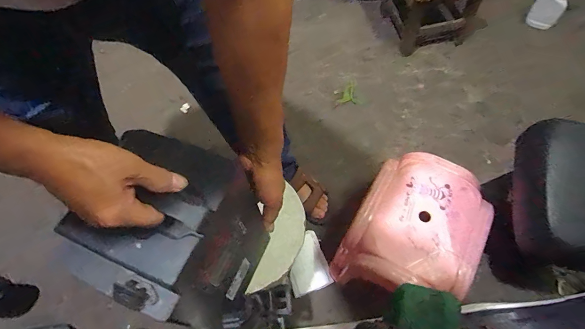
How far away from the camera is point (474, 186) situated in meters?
0.73

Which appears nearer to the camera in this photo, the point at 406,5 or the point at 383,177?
the point at 383,177

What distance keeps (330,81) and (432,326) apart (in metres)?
0.89

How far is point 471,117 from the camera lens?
106.1 cm

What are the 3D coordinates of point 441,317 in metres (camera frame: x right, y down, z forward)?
(0.228, 0.233, 0.491)

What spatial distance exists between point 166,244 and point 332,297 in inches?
23.62

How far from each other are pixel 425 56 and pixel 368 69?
21.7cm

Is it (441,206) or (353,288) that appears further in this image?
(353,288)

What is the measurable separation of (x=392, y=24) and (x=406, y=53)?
0.420 feet

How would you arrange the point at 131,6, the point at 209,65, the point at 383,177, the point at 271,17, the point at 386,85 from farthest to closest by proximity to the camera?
1. the point at 386,85
2. the point at 383,177
3. the point at 209,65
4. the point at 131,6
5. the point at 271,17

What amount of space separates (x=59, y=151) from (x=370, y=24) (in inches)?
50.82

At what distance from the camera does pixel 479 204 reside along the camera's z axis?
71.3 cm

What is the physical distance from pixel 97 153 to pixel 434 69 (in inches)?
48.21

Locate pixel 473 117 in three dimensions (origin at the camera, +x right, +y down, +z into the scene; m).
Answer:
(0.592, -0.152, 1.057)

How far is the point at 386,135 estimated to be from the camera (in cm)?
108.3

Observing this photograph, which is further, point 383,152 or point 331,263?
point 383,152

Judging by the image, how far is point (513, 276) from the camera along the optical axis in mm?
764

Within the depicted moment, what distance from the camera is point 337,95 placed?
1.16 meters

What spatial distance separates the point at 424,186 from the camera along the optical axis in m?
0.74

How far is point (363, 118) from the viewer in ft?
3.72

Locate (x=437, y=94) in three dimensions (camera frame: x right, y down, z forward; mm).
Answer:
(530, -254, 1181)

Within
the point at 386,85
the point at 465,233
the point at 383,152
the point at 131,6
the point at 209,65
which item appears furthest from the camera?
the point at 386,85

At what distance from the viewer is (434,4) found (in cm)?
127.4
